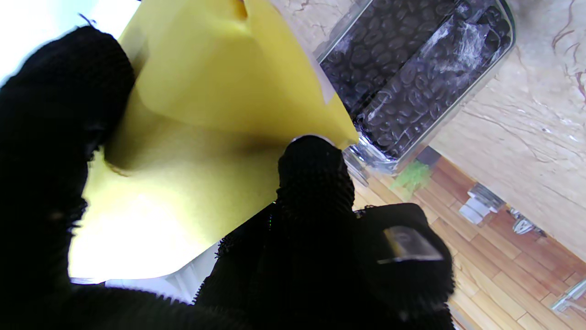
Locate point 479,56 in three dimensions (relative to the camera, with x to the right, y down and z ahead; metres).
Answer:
(0.120, -0.072, 0.153)

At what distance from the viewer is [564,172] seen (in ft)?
0.789

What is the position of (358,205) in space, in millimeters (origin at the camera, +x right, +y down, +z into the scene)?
(183, 79, 628)

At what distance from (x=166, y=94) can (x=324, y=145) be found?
0.051 meters

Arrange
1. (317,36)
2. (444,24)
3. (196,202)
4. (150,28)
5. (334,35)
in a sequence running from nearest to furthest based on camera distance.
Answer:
(150,28), (196,202), (444,24), (334,35), (317,36)

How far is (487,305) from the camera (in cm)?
48.8

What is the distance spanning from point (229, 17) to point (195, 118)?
0.101ft

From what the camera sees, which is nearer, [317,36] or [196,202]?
[196,202]

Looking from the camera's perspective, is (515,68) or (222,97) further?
(515,68)

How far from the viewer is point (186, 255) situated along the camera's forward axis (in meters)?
0.123

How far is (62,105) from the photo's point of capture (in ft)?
0.202

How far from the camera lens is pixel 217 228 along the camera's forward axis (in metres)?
0.114

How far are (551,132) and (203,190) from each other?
0.944ft

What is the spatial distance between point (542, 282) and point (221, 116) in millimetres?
673

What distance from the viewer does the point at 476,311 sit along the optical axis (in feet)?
1.614

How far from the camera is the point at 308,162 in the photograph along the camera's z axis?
0.249 feet

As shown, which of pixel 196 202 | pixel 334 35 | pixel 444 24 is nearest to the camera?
pixel 196 202

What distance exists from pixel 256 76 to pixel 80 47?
1.88 inches

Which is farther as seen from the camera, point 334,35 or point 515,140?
point 515,140

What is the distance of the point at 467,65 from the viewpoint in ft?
0.504

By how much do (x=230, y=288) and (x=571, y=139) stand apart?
0.285 metres

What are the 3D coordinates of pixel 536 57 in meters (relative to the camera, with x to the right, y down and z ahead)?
(0.168, -0.077, 0.164)

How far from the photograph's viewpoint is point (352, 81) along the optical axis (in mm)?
161
